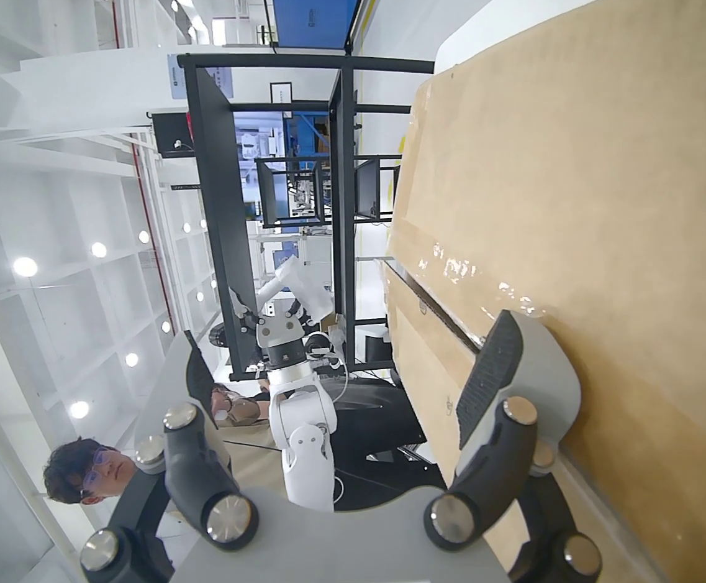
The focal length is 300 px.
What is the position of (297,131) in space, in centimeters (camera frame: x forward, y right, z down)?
(301.1, -55.4, -155.4)

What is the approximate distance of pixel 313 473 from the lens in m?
0.447

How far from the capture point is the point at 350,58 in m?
0.660

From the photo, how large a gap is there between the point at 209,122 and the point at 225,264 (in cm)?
33.7

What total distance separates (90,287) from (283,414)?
4.674m

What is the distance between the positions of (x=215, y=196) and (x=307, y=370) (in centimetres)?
49.8

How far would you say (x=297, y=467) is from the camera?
44.5 cm

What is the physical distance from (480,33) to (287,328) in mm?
504

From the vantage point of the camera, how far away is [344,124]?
690mm

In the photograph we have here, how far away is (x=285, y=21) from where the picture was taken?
9.605ft

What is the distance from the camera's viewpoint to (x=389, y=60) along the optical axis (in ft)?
2.239

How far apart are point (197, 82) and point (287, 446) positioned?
0.748 metres

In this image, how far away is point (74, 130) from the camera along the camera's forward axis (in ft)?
10.402

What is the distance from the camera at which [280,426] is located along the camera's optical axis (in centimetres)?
44.9

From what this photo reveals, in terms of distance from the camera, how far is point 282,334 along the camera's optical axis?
1.526ft

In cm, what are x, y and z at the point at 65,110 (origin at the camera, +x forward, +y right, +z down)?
(308.5, -307.8, -193.3)

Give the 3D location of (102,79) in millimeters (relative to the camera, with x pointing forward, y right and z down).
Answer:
(3061, -2646, -2228)

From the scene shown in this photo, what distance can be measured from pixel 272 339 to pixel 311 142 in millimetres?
3025
